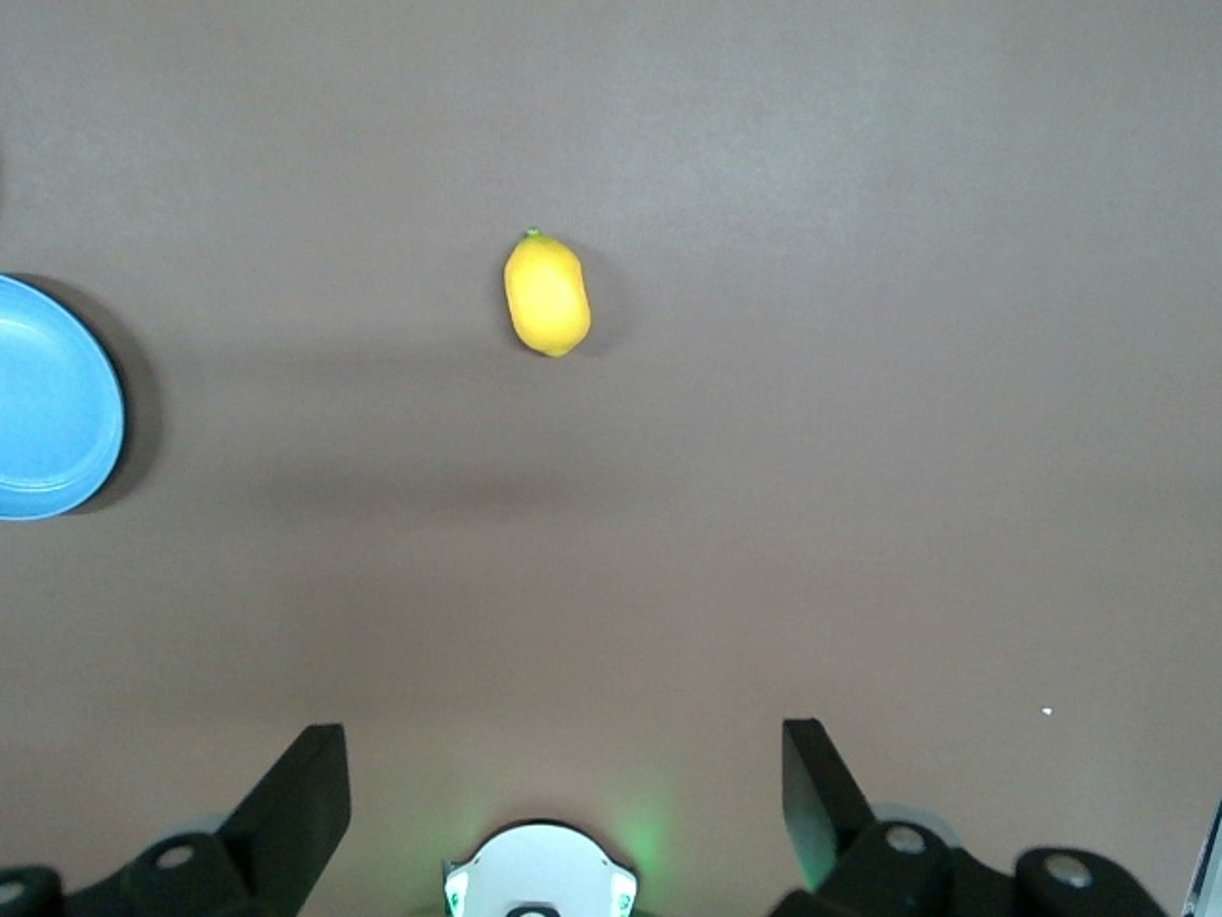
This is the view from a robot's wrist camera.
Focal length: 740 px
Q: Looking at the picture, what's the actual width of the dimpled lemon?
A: 5.4 centimeters
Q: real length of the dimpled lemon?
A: 9.5 centimeters
